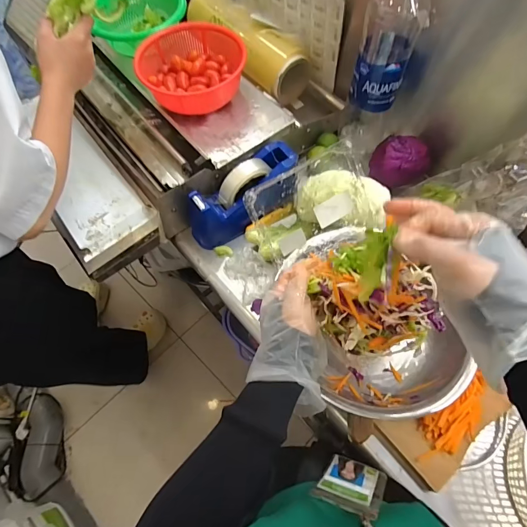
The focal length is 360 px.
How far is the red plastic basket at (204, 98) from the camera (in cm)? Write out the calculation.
Edge pixels: (133, 60), (246, 60)
Physical size ≈ 20.9 cm
Size in pixels = 246 - 133 = 113 px
Distance = focal length * physical size / size in pixels = 360 * 20.9 / 113 = 66.6 cm
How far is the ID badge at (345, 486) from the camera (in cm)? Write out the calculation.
Edge pixels: (324, 472), (380, 507)
Physical size ≈ 7.2 cm
Size in pixels = sqrt((380 - 324)^2 + (507 - 472)^2) = 66 px
Distance = focal length * physical size / size in pixels = 360 * 7.2 / 66 = 39.3 cm
